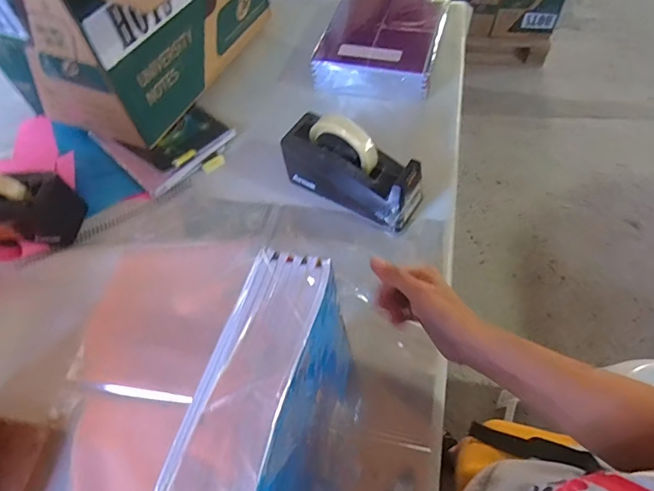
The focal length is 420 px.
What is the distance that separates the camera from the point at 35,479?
475mm

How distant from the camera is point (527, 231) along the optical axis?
5.189 ft

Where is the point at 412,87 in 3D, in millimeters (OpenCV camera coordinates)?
(143, -263, 708)

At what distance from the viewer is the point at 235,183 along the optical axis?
69.5 centimetres

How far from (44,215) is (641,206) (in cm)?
172.8

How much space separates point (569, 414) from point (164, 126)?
0.69 metres

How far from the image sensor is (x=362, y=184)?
0.58 m

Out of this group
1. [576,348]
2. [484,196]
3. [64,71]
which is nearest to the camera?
[64,71]

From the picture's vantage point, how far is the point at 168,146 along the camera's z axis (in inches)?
27.81

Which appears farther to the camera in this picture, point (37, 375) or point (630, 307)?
point (630, 307)

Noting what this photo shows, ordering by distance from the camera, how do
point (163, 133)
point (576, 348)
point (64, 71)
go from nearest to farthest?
point (64, 71) → point (163, 133) → point (576, 348)

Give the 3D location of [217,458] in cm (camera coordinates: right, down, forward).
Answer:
(-6.6, 12.8, 25.5)

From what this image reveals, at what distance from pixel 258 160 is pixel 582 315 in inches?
46.30

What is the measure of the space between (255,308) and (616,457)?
0.973 ft

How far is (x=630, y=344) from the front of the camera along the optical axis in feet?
4.19

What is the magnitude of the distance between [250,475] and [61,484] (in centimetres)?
36.7

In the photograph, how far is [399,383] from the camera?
19.53 inches

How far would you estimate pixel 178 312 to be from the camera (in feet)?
1.93

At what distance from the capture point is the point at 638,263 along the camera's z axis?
1385mm

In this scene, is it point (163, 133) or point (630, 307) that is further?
point (630, 307)

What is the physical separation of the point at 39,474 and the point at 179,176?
43.0cm

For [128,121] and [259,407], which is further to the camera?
[128,121]

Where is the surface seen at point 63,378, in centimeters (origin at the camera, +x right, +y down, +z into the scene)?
(-33.5, 16.8, 54.0)
